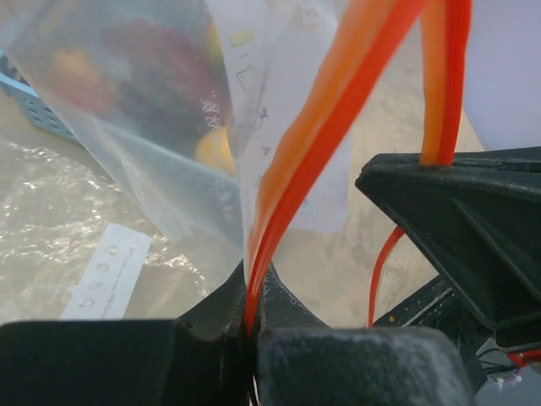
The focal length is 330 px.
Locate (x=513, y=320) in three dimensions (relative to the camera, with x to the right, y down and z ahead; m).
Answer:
(0.092, 0.044, 0.125)

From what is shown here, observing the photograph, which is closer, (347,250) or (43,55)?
(43,55)

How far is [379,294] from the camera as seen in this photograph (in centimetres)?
43.5

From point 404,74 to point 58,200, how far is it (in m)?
0.584

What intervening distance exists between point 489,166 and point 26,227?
0.336 meters

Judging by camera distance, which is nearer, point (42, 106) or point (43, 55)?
point (42, 106)

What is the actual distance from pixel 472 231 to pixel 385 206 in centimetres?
3.3

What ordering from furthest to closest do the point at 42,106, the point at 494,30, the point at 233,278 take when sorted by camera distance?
the point at 494,30
the point at 42,106
the point at 233,278

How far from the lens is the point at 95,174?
314mm

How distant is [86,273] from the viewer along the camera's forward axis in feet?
0.834

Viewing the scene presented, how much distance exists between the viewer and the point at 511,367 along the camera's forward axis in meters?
0.482

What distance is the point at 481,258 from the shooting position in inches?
4.98

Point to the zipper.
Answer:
(279,203)

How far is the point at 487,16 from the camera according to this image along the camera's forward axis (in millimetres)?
609

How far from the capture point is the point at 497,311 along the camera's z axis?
130 millimetres

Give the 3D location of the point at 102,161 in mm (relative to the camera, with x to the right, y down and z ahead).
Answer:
(-166, -42, 314)

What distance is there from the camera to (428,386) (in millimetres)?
29

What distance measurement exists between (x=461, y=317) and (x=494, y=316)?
0.405 m
